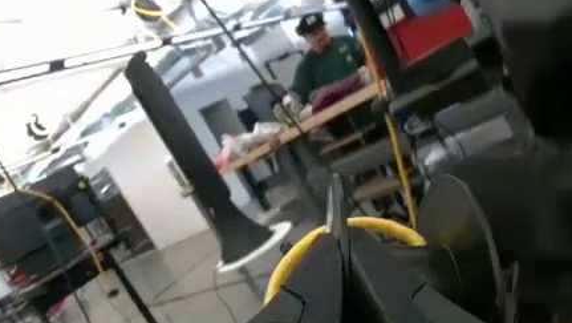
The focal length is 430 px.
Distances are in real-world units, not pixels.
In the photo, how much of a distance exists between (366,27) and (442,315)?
0.944m

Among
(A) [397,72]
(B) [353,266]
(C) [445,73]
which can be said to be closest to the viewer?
(B) [353,266]

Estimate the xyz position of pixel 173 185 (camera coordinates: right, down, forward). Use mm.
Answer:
(-1355, 292, 5234)

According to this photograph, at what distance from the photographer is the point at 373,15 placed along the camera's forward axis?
93.2 centimetres

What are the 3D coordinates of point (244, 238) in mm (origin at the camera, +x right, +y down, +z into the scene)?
(-183, 346, 1930)

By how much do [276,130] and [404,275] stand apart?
9.263 ft

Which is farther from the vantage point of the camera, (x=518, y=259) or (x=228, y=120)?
(x=228, y=120)

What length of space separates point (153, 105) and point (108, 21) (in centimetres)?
292.1

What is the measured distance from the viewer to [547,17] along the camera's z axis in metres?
0.142

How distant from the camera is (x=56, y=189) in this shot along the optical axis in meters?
2.533

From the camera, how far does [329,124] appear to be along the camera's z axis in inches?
102.91

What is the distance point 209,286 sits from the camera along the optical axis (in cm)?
410.2

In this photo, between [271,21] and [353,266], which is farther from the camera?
[271,21]

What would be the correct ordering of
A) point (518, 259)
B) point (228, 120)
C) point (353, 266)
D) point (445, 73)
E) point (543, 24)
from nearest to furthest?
point (353, 266)
point (543, 24)
point (518, 259)
point (445, 73)
point (228, 120)

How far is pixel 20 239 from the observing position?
2.397m

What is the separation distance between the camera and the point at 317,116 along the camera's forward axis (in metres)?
2.455

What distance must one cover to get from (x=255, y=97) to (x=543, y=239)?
4.463 metres

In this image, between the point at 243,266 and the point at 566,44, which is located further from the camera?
the point at 243,266

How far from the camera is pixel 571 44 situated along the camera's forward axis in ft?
0.479

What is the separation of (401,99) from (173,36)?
14.198 ft

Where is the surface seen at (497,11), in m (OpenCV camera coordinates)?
(0.078, -0.055, 0.156)

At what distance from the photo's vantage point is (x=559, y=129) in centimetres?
18.1

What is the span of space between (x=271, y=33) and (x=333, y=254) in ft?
17.824
